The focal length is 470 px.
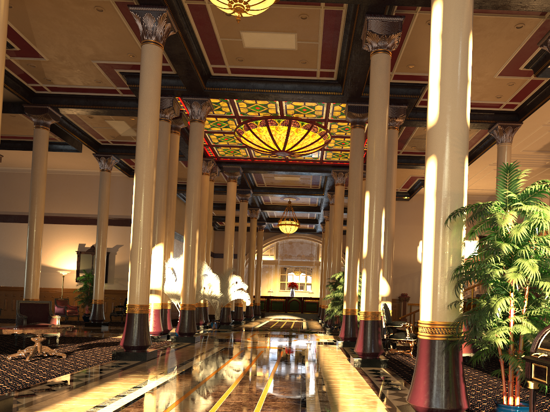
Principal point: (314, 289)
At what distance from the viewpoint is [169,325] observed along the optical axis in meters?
12.0

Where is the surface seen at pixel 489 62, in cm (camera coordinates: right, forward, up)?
(367, 981, 477)

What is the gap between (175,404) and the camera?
4583 mm

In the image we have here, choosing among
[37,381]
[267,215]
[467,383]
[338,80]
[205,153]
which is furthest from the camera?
[267,215]

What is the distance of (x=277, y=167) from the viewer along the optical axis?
17.4 meters

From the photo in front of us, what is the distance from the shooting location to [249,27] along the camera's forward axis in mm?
8820

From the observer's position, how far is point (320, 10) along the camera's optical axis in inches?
324

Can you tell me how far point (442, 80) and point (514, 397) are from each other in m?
2.60

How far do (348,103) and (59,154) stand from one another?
39.7ft

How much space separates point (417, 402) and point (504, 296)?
1.07 m

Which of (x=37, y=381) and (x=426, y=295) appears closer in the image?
(x=426, y=295)

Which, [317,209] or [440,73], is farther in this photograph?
[317,209]

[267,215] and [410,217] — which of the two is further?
[267,215]

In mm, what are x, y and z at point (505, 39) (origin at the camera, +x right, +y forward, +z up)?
(3659, 8974, 4793)

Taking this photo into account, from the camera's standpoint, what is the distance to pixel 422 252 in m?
3.93

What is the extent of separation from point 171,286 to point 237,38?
19.1 feet

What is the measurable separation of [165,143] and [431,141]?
355 inches

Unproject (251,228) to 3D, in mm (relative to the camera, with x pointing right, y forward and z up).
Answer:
(-3187, 24403, 3155)

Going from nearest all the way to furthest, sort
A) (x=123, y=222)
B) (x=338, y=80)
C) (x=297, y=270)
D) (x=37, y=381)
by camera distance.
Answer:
(x=37, y=381) < (x=338, y=80) < (x=123, y=222) < (x=297, y=270)

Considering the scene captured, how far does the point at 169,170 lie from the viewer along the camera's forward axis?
39.7 ft

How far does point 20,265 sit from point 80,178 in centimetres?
439

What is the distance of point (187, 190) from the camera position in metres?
11.3

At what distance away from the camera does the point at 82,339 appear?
11.2 meters
